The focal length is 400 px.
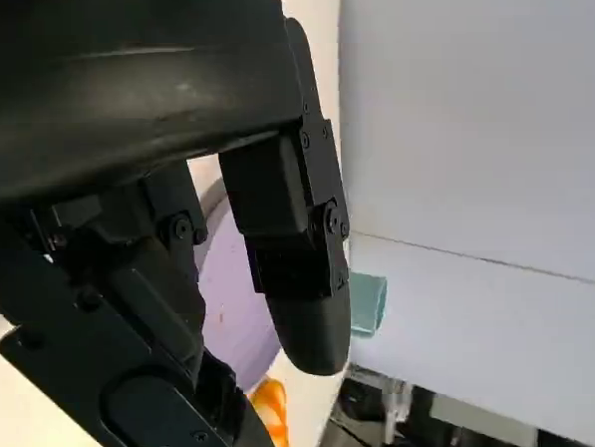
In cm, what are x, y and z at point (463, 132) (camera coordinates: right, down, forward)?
(21.8, -12.0, 50.6)

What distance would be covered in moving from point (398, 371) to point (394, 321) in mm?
163

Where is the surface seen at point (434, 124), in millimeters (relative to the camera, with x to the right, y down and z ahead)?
(183, -133, 519)

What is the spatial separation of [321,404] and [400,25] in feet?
2.118

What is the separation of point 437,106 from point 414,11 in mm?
118

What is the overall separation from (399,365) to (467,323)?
8.79 inches

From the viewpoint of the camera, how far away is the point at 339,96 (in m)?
0.561

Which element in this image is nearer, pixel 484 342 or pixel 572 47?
pixel 572 47

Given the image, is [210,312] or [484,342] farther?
[484,342]

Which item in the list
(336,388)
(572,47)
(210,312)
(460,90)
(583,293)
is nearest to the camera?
(210,312)

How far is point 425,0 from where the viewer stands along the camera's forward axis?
17.65 inches

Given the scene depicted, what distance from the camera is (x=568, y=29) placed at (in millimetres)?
399

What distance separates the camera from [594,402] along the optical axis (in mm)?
656

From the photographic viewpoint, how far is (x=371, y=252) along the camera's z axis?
0.697 metres

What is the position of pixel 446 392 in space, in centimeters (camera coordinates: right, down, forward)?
(31.6, 36.1, 82.5)

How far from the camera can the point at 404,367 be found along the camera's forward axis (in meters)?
0.843

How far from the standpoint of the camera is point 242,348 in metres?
0.381

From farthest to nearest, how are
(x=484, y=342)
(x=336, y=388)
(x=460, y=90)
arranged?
(x=336, y=388) > (x=484, y=342) > (x=460, y=90)

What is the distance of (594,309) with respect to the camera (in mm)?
559

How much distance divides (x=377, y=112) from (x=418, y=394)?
1.689 meters

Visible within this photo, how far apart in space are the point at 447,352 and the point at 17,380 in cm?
72.9

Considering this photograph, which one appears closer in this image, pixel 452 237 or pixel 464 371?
pixel 452 237

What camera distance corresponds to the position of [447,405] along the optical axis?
1.524 meters
